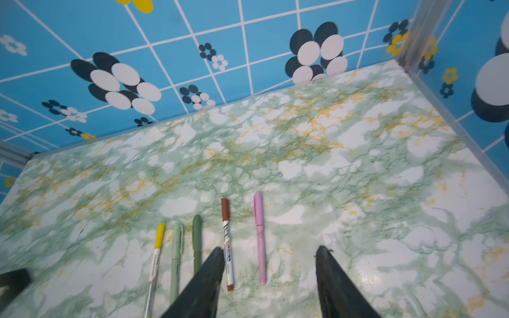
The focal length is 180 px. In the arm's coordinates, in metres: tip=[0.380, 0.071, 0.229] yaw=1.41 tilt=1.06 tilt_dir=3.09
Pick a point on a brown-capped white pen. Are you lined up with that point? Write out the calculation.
Brown-capped white pen: at (227, 242)
Where the gripper would land, going straight down: (294, 270)
Error right in the image ~ -0.110 m
Error up in the image ~ 0.040 m
Image right, in the arm's axes = (cos(yaw), sin(yaw)) = (cos(1.41), sin(1.41)) = (0.160, 0.987)
Image up, in the arm's axes = (-sin(yaw), cos(yaw)) = (-0.987, 0.160)
Move = error right * image right + error up * image up = -0.110 * (0.160, 0.987) + 0.040 * (-0.987, 0.160) = (-0.057, -0.102) m
New position = tip + move = (0.380, 0.071) + (-0.057, -0.102) = (0.323, -0.031) m
Distance to move = sqrt((-0.057)**2 + (-0.102)**2) = 0.117 m
Lined up (within 0.02 m)? 0.117 >= 0.02, so no
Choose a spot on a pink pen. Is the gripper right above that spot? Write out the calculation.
Pink pen: at (260, 236)
Where the gripper would land, going straight down: (294, 270)
Error right in the image ~ -0.052 m
Error up in the image ~ 0.045 m
Image right, in the arm's axes = (cos(yaw), sin(yaw)) = (cos(1.41), sin(1.41)) = (0.160, 0.987)
Image up, in the arm's axes = (-sin(yaw), cos(yaw)) = (-0.987, 0.160)
Move = error right * image right + error up * image up = -0.052 * (0.160, 0.987) + 0.045 * (-0.987, 0.160) = (-0.053, -0.044) m
New position = tip + move = (0.380, 0.071) + (-0.053, -0.044) = (0.327, 0.027) m
Distance to move = sqrt((-0.053)**2 + (-0.044)**2) = 0.069 m
Lined up (within 0.02 m)? 0.069 >= 0.02, so no
